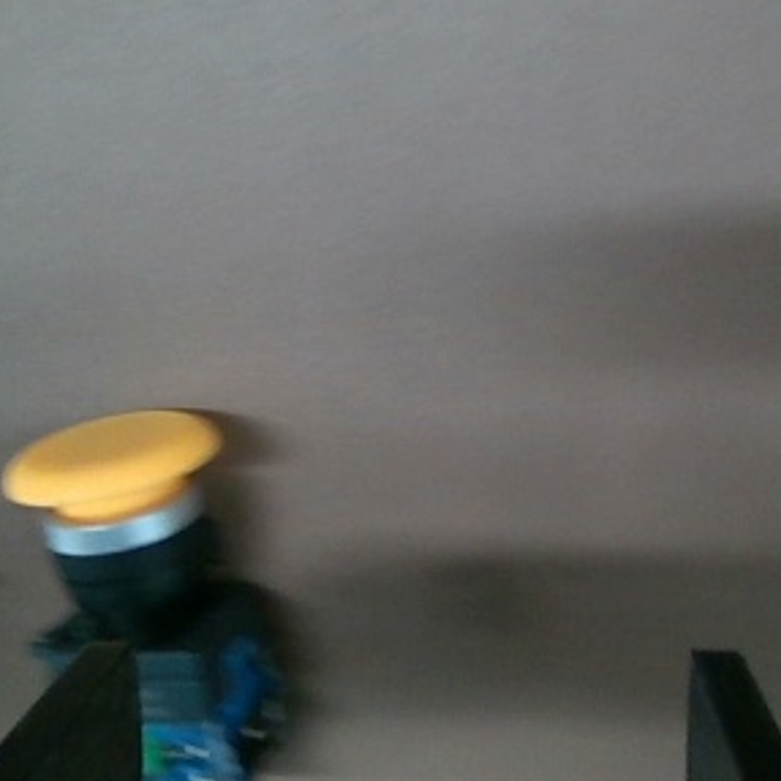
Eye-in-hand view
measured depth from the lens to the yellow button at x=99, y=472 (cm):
19.4
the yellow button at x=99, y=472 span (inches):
1.5
